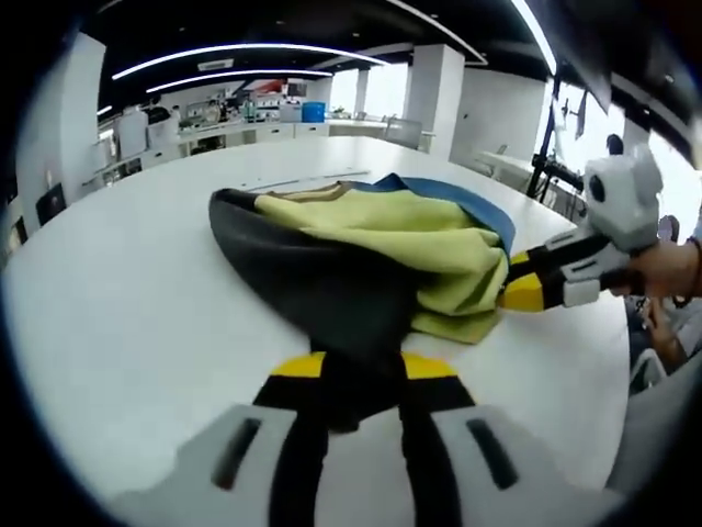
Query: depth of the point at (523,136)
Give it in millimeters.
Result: approx. 3237 millimeters
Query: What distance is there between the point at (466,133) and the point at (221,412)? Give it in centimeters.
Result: approx. 551.9 centimeters
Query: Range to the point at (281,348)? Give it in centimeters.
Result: approx. 13.4 centimeters
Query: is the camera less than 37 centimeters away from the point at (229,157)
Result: nope
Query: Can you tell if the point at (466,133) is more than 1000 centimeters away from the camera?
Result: nope
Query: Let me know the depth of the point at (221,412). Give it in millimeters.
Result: approx. 91 millimeters
